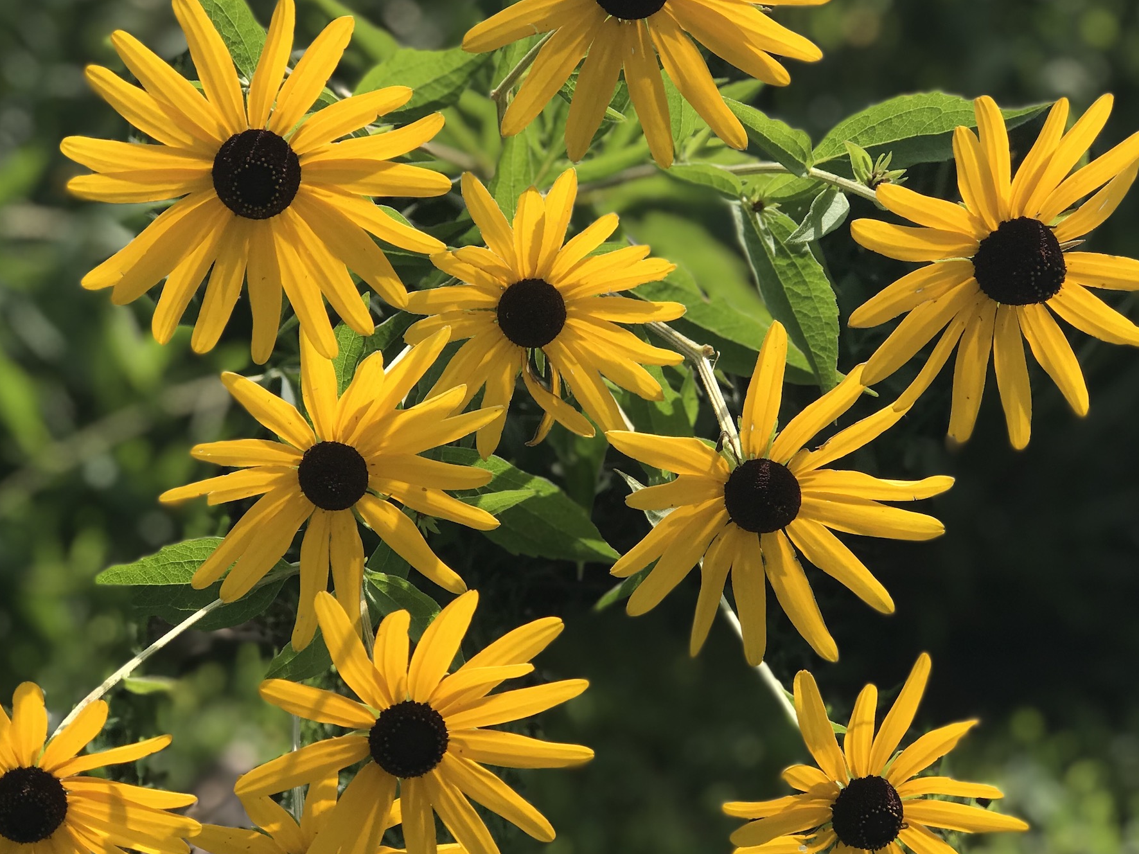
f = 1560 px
Query: I need to know: is the plant stem seen at <732, 446> over 20 centimeters from the camera? Reply YES or NO.
Result: YES
Query: how far apart the flower disc seen at <1019, 262> and the fuzzy green leaf seen at <911, 128>
Report lengths in cm. Reply in plain English.
Result: approx 3.3 centimeters
Query: So how far away from us is the flower disc seen at <1019, 262> in this picture? Report lengths in cm. Reply in plain English.
Result: It's roughly 25.9 centimeters from the lens.
Query: Tell me the distance from the viewpoint to the fuzzy green leaf seen at <911, 128>. Report lengths in cm. Reply in plain English.
Result: About 27.5 centimeters.
Query: What distance separates point <753, 20> from the camera? Report lengths in cm. Reply in plain English.
Result: That's 25.7 centimeters.
Query: The plant stem seen at <732, 446> to the yellow flower seen at <253, 183>, how far? Report lengths in cm. Reply in plain English.
Result: 8.9 centimeters or so.
